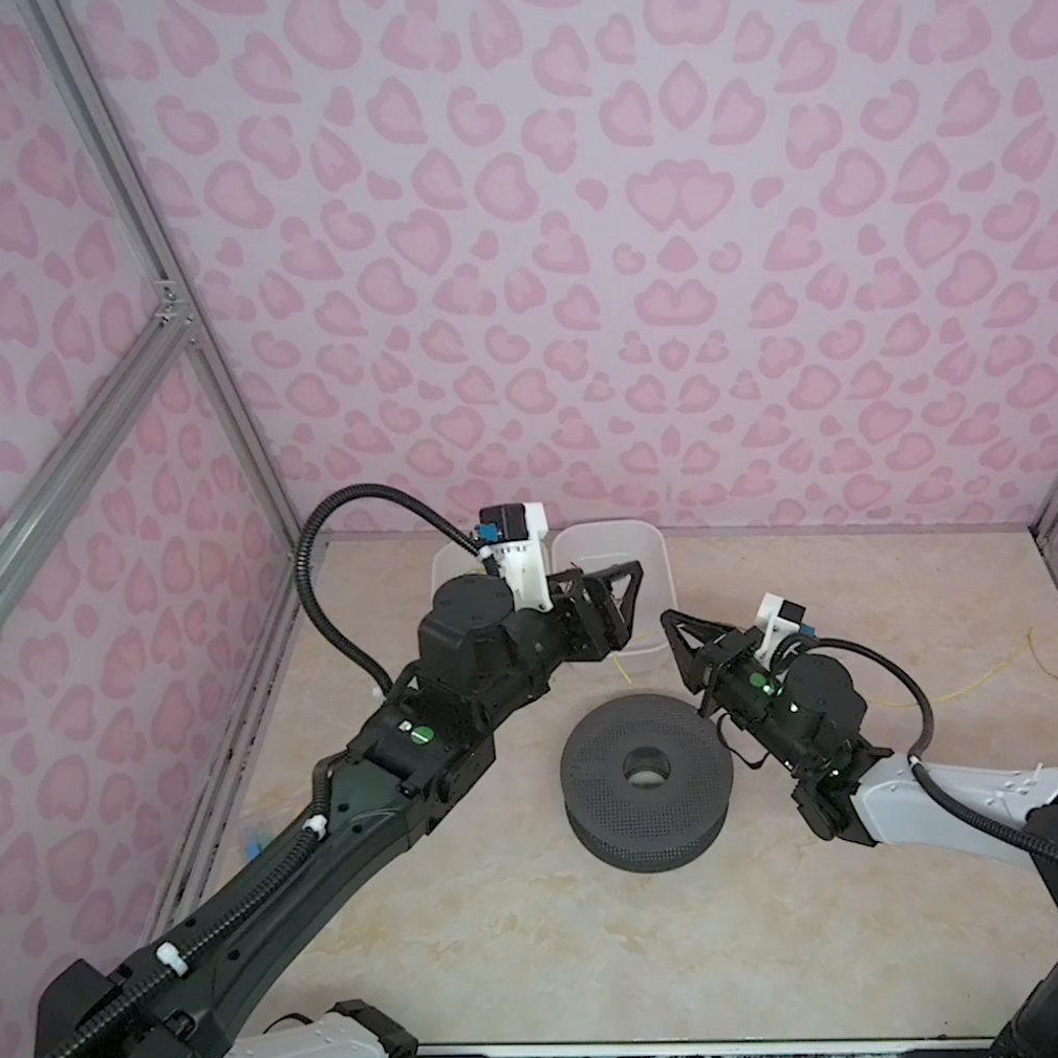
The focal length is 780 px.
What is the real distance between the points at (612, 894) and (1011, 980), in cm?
42.7
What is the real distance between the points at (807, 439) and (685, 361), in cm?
22.6
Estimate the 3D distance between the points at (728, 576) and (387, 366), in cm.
56.2
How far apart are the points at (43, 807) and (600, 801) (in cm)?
54.7
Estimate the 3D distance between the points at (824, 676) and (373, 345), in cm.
72.6
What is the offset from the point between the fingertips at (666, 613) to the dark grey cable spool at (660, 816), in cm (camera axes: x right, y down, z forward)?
-0.5, 22.3, 4.5
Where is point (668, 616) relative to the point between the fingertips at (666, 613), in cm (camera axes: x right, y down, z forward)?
0.2, 0.2, -0.6
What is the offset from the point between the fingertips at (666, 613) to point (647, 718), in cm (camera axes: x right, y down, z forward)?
-1.7, 12.8, 12.6
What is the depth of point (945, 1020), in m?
0.796
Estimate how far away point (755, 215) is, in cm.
90.4
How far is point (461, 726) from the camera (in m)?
0.577
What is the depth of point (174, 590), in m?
0.969
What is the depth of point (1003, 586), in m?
1.183
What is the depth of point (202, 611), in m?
1.035
